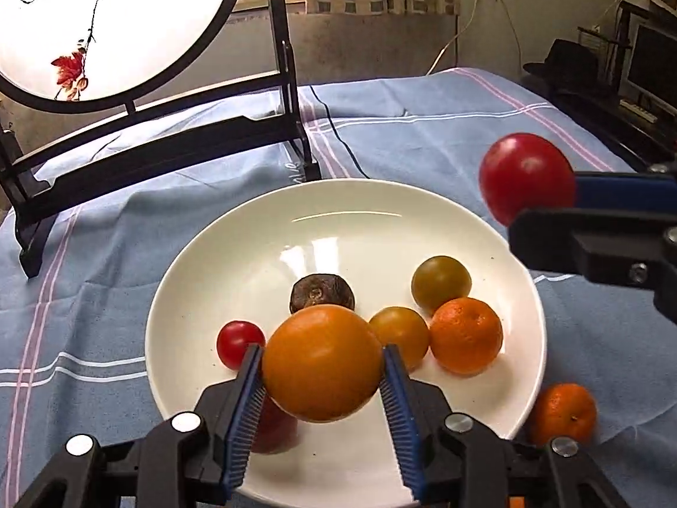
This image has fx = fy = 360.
If the image were rotated 90 degrees counterclockwise, would the greenish tomato at 442,282 be above or below the brown wrinkly fruit at 321,291?
[A] below
[B] above
=> B
Suppose we store range-from-camera for the brown wrinkly fruit at 321,291 and the orange-coloured tomato at 324,362. Which gets the maximum of the two ranges, the orange-coloured tomato at 324,362 or the brown wrinkly fruit at 321,291?
[A] the orange-coloured tomato
[B] the brown wrinkly fruit
=> B
If you removed whichever of the brown wrinkly fruit at 321,291 or the mandarin at 466,336 is further left in the image, which would remain?
[A] the brown wrinkly fruit
[B] the mandarin
=> B
For a vector drawn from the orange-coloured tomato at 324,362 to the mandarin at 466,336 in image coordinates, does its horizontal component point left or right?
[A] left
[B] right
=> B
